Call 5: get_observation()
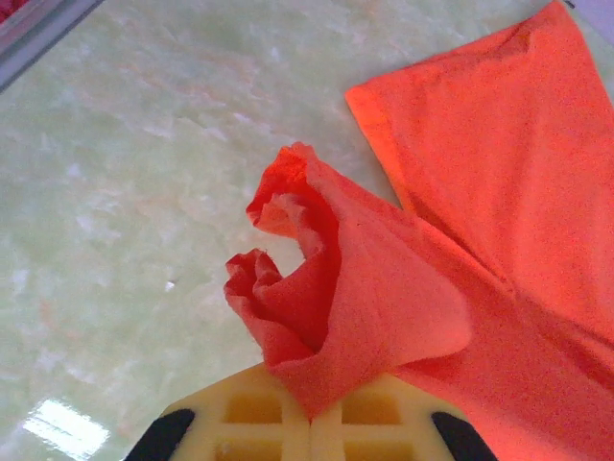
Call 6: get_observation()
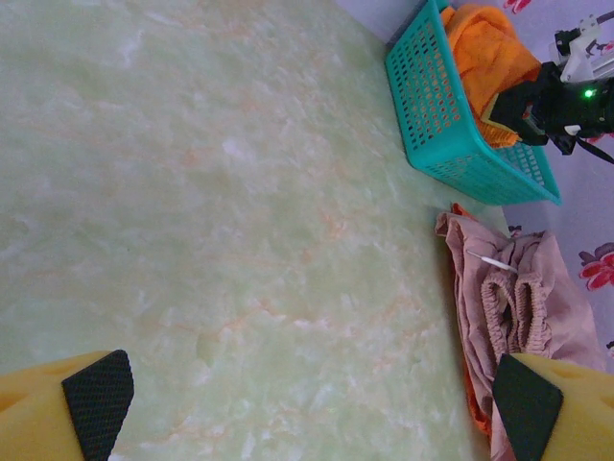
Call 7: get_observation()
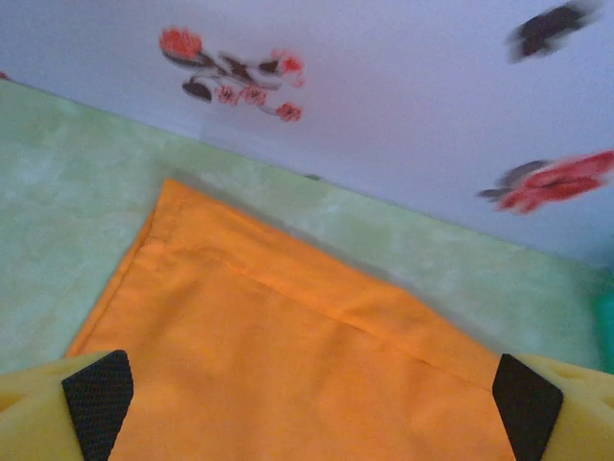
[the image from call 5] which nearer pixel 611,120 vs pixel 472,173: Pixel 472,173.
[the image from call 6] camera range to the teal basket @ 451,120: 0.447 m.
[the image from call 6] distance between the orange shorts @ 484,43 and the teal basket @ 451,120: 0.131 m.
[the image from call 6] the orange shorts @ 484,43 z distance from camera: 0.484 m.
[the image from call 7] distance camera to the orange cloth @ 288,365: 0.315 m.
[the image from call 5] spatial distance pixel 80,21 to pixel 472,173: 0.371 m.
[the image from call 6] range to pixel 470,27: 0.500 m.
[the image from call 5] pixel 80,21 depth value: 0.302 m.
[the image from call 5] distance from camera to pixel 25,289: 0.265 m.
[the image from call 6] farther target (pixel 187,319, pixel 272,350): Pixel 272,350.
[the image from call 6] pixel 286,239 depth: 0.311 m.
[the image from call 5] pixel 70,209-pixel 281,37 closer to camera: Pixel 70,209.
